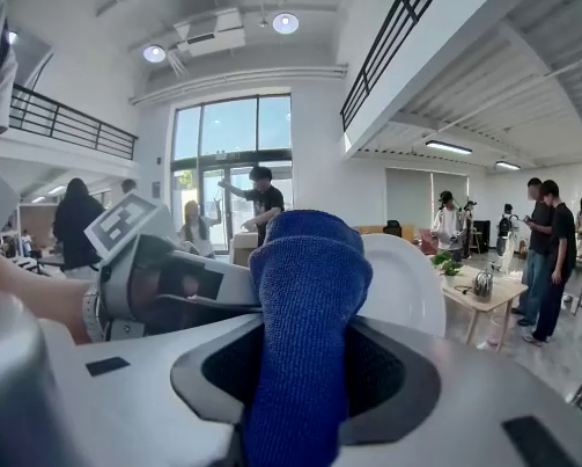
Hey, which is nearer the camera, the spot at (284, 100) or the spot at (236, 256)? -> the spot at (236, 256)
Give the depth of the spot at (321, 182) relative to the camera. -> approx. 4.11 metres
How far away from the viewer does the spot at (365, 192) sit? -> approx. 4.12 metres
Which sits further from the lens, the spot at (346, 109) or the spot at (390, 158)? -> the spot at (390, 158)
